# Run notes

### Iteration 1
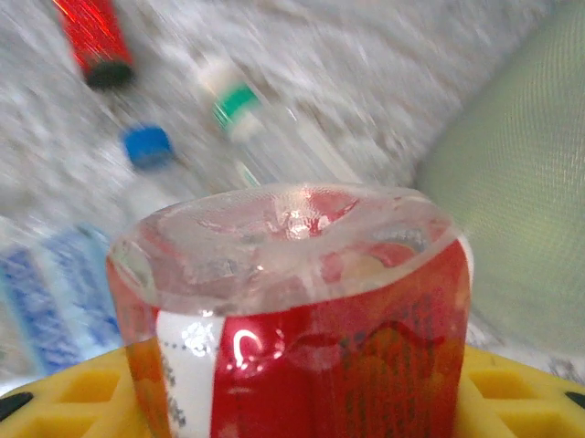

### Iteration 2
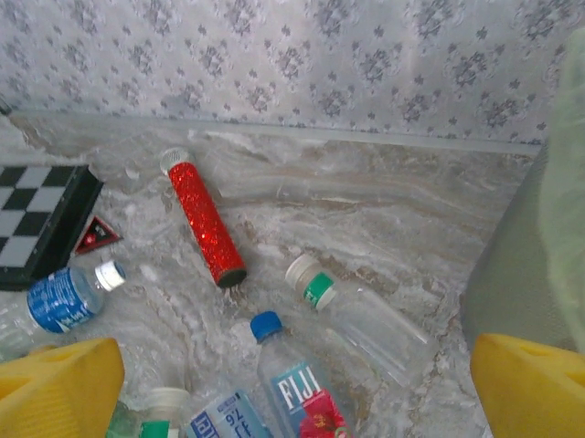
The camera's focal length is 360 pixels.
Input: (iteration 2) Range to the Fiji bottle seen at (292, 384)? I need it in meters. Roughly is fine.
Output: 0.31 metres.
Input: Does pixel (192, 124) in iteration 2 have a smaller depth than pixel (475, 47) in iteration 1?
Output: No.
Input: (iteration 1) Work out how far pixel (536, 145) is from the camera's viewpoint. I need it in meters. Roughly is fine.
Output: 0.16 metres.
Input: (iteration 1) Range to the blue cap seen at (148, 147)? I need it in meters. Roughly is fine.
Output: 0.23 metres.
